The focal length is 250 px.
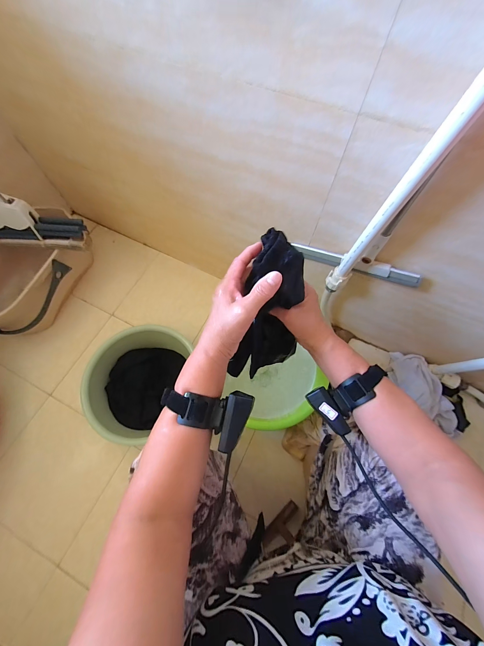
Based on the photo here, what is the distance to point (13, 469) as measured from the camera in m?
0.660

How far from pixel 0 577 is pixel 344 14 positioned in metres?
1.177

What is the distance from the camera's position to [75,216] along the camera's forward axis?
98.3cm

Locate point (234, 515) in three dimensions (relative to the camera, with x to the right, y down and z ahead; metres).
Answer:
(-0.011, 0.293, 0.373)

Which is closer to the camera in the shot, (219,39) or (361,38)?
(361,38)

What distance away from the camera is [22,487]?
2.109 feet

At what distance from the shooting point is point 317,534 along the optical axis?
1.304ft

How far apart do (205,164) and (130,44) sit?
19.3 centimetres

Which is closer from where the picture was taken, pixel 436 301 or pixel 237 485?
pixel 436 301

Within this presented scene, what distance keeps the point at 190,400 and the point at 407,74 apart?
45.2 centimetres

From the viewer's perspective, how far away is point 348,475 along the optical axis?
1.240ft

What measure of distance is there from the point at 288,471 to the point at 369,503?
0.348m

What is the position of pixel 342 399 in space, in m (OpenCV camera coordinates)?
(0.142, 0.108, 0.349)

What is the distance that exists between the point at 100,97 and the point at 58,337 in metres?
0.662

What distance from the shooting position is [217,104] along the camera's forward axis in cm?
40.7

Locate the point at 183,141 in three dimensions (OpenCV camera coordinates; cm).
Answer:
(-11.8, -36.3, 49.7)

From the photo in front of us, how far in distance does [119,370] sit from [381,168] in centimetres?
75.3

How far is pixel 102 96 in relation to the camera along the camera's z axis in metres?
0.498

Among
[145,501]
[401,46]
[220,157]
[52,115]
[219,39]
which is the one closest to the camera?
[145,501]

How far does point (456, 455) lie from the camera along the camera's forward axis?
0.272 metres

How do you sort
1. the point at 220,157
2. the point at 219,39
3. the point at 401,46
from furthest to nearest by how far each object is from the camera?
the point at 220,157, the point at 219,39, the point at 401,46

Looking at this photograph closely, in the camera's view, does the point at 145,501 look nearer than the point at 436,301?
Yes

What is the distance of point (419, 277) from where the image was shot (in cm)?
47.9
